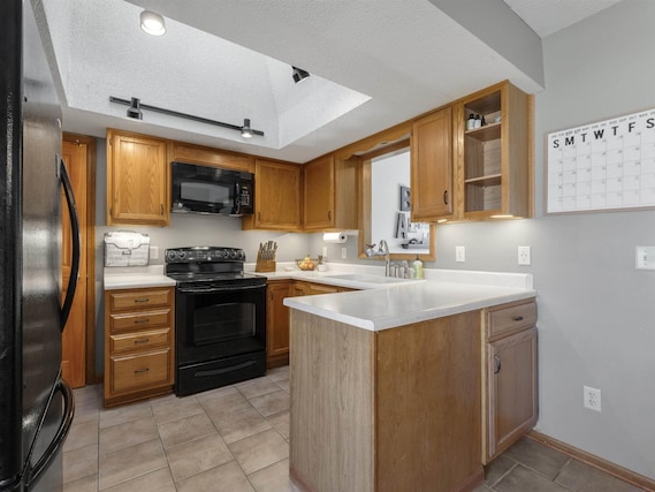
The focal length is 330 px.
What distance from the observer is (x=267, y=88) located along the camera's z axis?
3094 millimetres

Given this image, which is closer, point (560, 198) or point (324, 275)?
point (560, 198)

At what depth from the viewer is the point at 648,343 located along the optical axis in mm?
1662

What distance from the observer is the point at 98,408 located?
2.45 meters

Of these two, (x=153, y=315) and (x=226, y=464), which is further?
(x=153, y=315)

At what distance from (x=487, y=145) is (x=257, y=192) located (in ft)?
7.14

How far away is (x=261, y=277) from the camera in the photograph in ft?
10.2

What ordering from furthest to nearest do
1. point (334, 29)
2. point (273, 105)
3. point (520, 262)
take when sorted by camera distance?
point (273, 105), point (520, 262), point (334, 29)

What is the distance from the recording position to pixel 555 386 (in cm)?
199

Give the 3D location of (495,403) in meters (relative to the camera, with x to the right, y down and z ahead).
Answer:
(0.86, 0.80, 1.70)

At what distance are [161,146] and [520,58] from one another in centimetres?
275

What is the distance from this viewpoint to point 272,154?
136 inches

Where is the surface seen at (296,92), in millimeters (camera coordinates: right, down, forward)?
(-275, -1344, 2908)

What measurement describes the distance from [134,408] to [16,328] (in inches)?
93.8

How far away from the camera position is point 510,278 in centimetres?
216

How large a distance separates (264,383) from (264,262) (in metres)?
1.32

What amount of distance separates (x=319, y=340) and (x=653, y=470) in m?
1.77

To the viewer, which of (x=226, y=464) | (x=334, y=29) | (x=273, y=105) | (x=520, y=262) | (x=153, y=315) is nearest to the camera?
(x=334, y=29)

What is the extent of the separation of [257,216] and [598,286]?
2.80 m

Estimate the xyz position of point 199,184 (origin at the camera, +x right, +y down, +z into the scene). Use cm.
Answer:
(-119, -57, 307)

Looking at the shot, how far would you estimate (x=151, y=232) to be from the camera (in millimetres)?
3137

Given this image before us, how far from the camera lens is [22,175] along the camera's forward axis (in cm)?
55

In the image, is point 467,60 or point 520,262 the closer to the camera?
point 467,60
